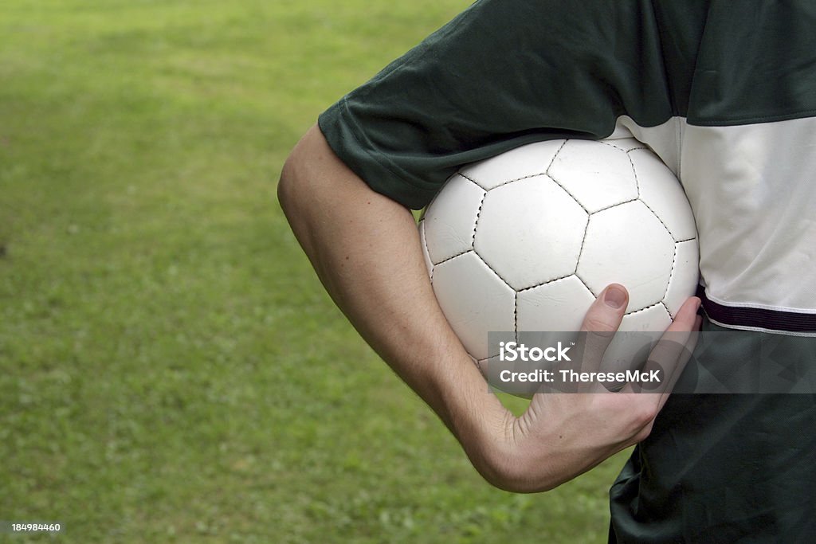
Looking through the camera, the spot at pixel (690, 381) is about one hundred eleven centimetres away.
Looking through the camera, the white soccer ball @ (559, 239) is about one hundred thirteen centimetres away.
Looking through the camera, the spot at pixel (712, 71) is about one hundred four centimetres away.
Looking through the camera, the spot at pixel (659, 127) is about one hundred eleven centimetres away.
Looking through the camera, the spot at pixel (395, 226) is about one hundred thirteen centimetres away.
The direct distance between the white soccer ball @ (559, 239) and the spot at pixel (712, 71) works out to eighteen centimetres.
